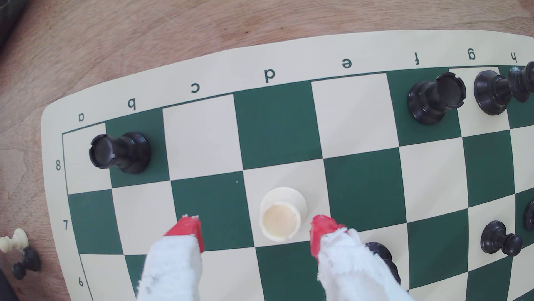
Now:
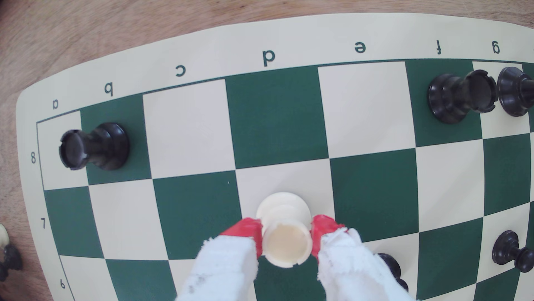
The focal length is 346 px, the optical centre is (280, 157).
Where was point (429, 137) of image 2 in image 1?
[411, 137]
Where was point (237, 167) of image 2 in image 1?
[244, 168]
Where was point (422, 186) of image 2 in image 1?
[407, 180]
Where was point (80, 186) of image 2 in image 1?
[104, 189]
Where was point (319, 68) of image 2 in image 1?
[313, 83]
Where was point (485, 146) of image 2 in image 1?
[465, 143]
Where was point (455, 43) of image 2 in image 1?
[432, 54]
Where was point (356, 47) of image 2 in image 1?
[343, 63]
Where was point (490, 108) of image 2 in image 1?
[459, 104]
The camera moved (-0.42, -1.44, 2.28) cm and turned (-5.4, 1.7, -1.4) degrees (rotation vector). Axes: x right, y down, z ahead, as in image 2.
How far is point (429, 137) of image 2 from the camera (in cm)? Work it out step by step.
In image 1: (411, 137)
Lens distortion: too large to triangulate
Estimated depth ≈ 13.4 cm
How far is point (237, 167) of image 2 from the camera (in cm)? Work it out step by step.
In image 1: (244, 168)
Lens distortion: small
With the camera's turn undone = (244, 168) rotated by (5.4, -1.7, 1.4) degrees = (234, 134)
Disparity in y = 134 − 167 = -33 px
Pixels from centre = 134 − 157 = -23 px
Depth = (focal length × move down − pixels from centre × move ahead) / disparity = (346 × (-1.44) − (-23) × 2.28) / (-33) = (-498.24 − (-52.44)) / (-33) = -445.8 / (-33) = 13.5 cm
